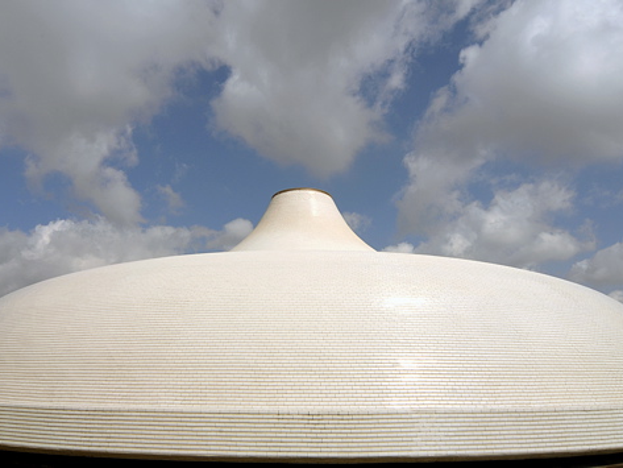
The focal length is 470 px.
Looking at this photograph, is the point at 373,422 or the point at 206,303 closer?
the point at 373,422

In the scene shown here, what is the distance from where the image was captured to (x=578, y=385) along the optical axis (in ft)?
31.8

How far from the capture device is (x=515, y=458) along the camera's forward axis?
337 inches

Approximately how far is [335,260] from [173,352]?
15.6 feet

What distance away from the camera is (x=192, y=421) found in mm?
8152

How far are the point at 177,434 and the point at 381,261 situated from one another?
6470 millimetres

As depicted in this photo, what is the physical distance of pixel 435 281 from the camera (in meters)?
11.3

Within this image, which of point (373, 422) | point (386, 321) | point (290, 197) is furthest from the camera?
point (290, 197)

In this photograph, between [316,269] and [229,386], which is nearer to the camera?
[229,386]

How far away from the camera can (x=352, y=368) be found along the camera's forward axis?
8.83 m

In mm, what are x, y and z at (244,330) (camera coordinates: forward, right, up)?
(9514, -1376, -1969)

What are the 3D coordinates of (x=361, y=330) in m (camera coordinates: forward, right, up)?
(9.48, 1.00, -1.95)

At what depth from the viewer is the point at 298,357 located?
8.96m

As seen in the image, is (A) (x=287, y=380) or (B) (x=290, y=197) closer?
(A) (x=287, y=380)

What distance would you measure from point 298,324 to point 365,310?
4.86ft

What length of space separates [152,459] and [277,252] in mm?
6468

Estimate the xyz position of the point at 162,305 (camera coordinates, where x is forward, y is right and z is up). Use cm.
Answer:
(1044, -335, -161)

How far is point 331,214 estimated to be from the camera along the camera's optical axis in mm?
21263

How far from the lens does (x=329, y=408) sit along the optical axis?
8.33 metres

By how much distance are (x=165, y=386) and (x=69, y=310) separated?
3870 millimetres

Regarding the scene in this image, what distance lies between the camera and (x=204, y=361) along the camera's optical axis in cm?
901

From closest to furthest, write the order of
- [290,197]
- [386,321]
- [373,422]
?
[373,422] → [386,321] → [290,197]

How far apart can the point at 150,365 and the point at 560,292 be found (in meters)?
10.3
